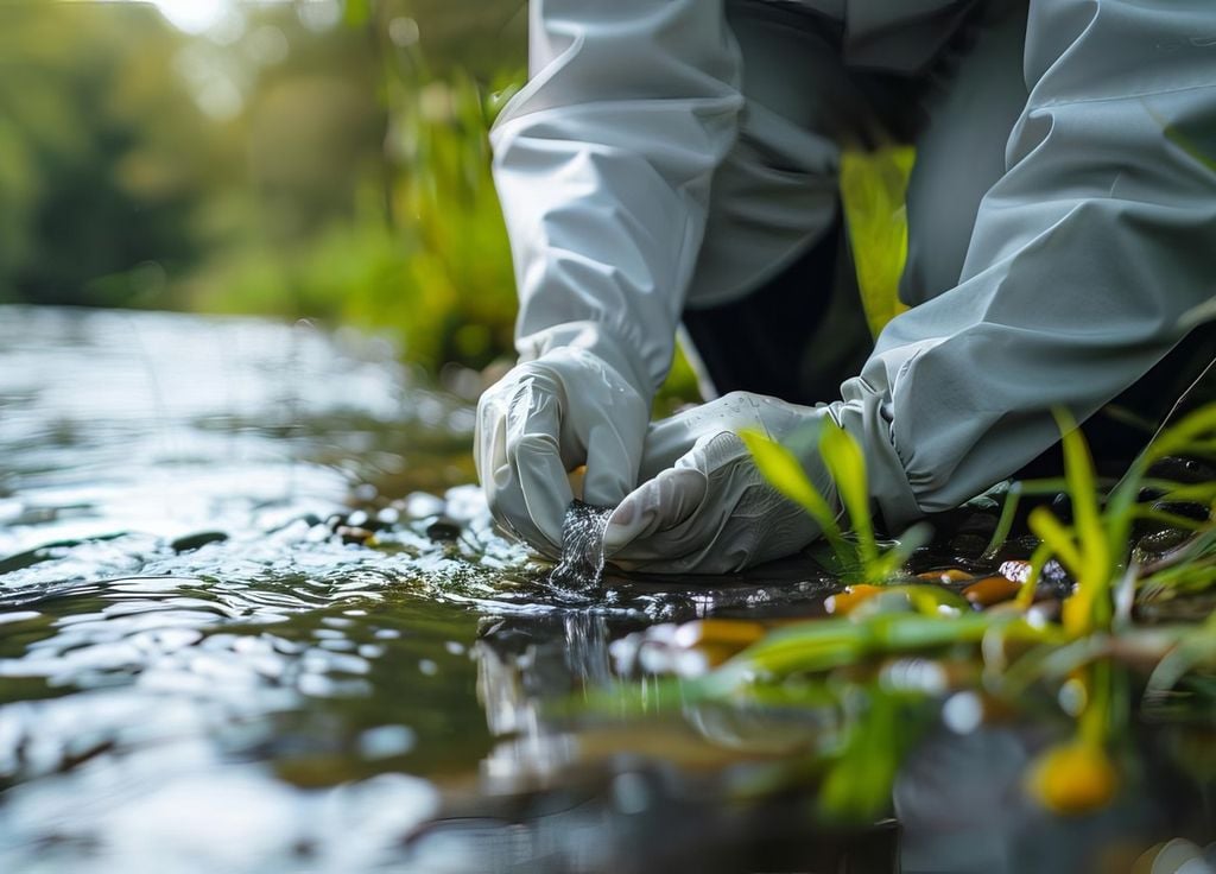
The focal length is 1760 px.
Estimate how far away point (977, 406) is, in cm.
98.4
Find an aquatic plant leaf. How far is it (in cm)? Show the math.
Position in the image: (850, 485)
Opposite edges: (829, 418), (873, 569)
Size in the image = sqrt((873 - 829)^2 + (569 - 418)^2) = 157 px
Actual size ≈ 7.2 cm
Distance = focal length * actual size / size in the image = 1760 * 7.2 / 157 = 80.7 cm
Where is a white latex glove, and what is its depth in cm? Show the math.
Position in the image: (714, 492)
Opposite edges: (612, 559), (825, 413)
Size in the image = sqrt((825 - 612)^2 + (559 - 413)^2) = 258 px
Actual size ≈ 14.6 cm
Distance = focal length * actual size / size in the image = 1760 * 14.6 / 258 = 99.6 cm
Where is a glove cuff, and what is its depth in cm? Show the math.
Position in the image: (593, 346)
Opposite edges: (520, 337), (656, 388)
Size in the image = sqrt((656 - 520)^2 + (388 - 337)^2) = 145 px
Actual size ≈ 9.2 cm
Distance = focal length * actual size / size in the image = 1760 * 9.2 / 145 = 111.7 cm
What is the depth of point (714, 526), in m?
0.991
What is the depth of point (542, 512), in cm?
100.9
